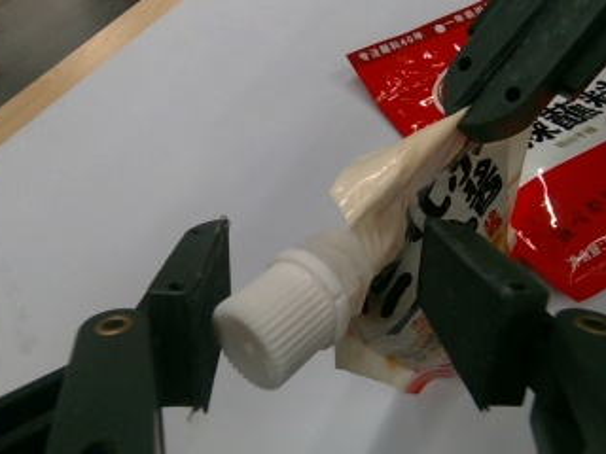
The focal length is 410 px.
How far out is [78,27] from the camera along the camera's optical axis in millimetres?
1592

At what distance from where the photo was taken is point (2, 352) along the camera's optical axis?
0.238m

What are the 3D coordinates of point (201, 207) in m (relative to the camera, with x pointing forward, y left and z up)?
(0.277, 0.069, 0.014)

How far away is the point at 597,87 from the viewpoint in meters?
0.279

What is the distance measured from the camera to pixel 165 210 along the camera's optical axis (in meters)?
0.280

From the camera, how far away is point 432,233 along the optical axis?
93 millimetres

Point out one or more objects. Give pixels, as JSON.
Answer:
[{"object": "white screw cap", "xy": [279, 320]}, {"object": "pouch", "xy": [440, 190]}]

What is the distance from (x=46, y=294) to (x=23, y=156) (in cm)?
14.3

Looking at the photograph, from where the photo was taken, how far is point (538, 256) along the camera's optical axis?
0.218 metres

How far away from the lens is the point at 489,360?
7.3cm

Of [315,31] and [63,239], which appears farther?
[315,31]

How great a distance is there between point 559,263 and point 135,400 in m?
0.221

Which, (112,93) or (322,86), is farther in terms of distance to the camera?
(112,93)

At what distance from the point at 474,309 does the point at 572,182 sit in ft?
0.651

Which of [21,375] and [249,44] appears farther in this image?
[249,44]

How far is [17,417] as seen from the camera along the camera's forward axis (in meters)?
0.061

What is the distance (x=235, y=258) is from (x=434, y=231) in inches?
6.94

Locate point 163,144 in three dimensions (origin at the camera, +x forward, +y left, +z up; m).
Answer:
(0.315, 0.109, 0.064)
